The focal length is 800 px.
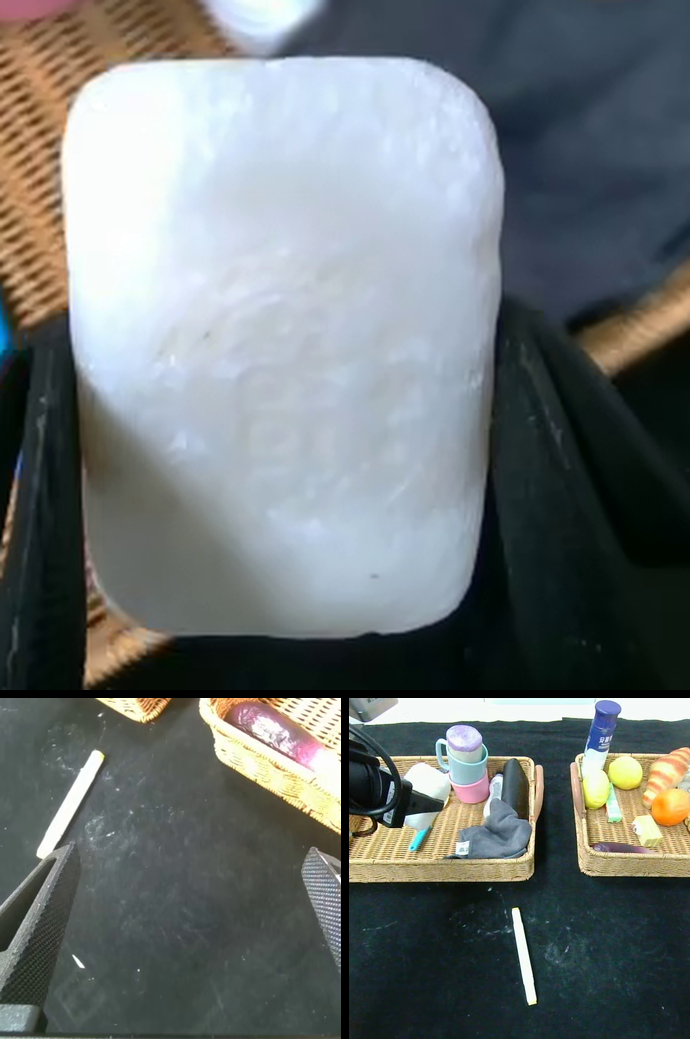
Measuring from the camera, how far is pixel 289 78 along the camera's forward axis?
0.101 meters

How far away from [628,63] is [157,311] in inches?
6.90

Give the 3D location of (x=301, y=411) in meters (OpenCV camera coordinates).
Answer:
(-0.006, 0.008, 0.104)

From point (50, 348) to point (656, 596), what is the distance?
0.074 metres

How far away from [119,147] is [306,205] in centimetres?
2.4

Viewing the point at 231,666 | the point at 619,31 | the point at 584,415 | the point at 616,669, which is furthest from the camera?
the point at 231,666

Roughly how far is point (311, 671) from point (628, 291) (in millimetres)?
161

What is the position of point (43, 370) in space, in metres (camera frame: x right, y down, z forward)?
(-0.038, 0.003, 0.097)

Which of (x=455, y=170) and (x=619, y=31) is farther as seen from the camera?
(x=619, y=31)

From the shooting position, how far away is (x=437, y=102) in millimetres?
105

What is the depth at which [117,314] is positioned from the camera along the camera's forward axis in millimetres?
99

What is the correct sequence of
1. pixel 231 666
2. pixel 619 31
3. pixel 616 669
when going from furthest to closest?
pixel 231 666, pixel 619 31, pixel 616 669

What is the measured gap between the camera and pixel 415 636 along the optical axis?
0.281 m

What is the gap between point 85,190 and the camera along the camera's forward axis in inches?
3.82

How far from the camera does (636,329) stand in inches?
8.97

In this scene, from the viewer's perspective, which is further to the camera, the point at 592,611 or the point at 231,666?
the point at 231,666

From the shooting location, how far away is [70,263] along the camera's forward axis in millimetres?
100

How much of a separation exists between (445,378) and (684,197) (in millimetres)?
156

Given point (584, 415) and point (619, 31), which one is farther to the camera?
point (619, 31)

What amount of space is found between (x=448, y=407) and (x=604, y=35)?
0.153 metres

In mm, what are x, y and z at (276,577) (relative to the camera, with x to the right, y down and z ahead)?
(-10, 32, 110)

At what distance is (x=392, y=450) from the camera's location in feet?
0.353

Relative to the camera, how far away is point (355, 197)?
0.101 meters
